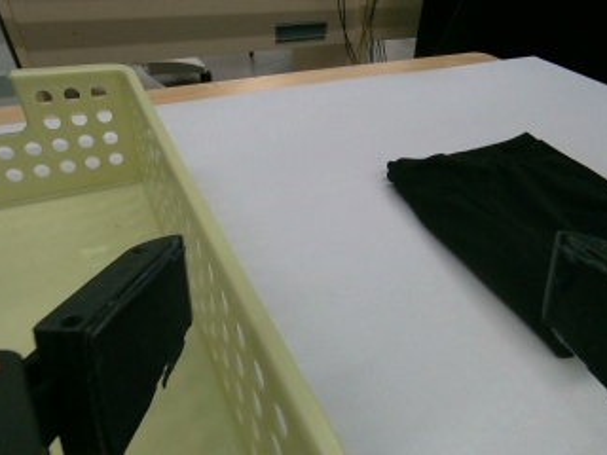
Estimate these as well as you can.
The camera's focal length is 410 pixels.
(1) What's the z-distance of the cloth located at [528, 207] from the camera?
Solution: approximately 291 millimeters
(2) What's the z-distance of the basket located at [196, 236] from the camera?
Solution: approximately 162 millimeters
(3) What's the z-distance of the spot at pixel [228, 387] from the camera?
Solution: approximately 171 millimeters
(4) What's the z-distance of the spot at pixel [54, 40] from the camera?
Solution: approximately 1180 millimeters
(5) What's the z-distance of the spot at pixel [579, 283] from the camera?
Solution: approximately 78 millimeters
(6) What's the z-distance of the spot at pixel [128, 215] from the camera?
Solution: approximately 279 millimeters
